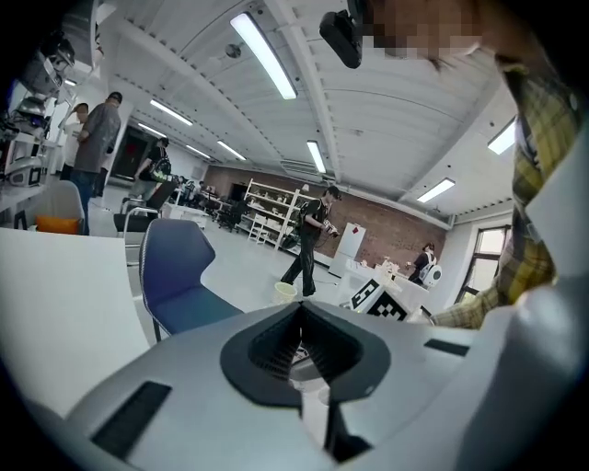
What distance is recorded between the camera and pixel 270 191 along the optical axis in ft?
15.081

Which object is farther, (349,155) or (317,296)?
(349,155)

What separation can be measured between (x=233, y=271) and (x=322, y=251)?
285.2 centimetres

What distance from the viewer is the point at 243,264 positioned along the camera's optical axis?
242.3 cm

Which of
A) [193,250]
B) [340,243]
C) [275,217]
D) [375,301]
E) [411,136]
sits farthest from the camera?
[275,217]

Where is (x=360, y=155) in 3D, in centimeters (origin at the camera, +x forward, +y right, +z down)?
(264.8, 138.0, -176.3)

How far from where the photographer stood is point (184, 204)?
4.277m

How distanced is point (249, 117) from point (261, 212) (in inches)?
112.78

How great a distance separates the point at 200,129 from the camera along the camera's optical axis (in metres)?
3.176

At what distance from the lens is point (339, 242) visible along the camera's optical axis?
412.4cm

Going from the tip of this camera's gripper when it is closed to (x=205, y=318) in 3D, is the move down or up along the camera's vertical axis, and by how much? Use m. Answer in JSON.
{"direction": "down", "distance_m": 0.350}

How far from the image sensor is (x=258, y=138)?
3.179 meters

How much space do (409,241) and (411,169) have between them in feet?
7.680

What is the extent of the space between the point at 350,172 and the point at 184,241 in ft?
13.307

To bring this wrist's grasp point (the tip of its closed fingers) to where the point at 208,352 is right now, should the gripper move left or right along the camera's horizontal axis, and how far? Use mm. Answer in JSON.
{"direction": "left", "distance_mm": 52}

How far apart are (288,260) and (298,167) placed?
9.433ft

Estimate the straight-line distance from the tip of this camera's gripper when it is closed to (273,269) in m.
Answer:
2.716

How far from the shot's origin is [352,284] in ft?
4.860

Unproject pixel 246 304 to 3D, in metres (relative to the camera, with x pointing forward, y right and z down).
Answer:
(1.423, -0.578, 0.781)

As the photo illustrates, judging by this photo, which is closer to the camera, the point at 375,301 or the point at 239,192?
the point at 375,301

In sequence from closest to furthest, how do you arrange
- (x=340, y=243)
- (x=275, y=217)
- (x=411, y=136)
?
1. (x=411, y=136)
2. (x=340, y=243)
3. (x=275, y=217)

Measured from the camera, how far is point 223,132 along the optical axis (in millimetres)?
3366

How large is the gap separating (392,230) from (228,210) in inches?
214.12

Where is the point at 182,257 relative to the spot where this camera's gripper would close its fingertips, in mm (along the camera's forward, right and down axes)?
(495, -610, 63)

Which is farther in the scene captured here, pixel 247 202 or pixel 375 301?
pixel 247 202

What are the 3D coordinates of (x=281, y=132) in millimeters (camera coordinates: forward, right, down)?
(2858, -385, -2439)

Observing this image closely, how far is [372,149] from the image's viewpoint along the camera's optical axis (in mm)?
2306
